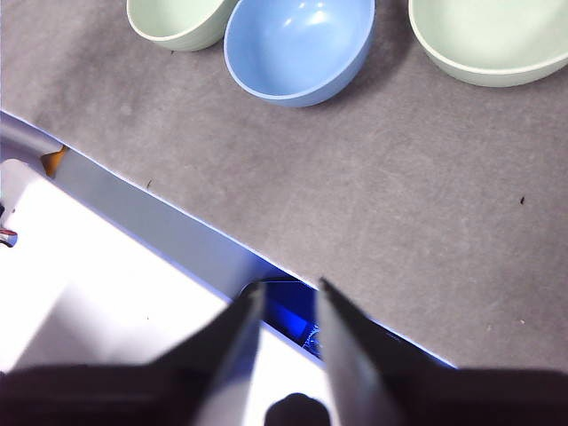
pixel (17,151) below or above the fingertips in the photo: above
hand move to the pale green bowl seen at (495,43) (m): right by 0.165, up by 0.081, forward by 0.234
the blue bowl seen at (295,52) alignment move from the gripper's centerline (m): right by 0.005, up by 0.075
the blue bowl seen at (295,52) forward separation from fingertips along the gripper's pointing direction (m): 0.306
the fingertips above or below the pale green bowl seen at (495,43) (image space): below
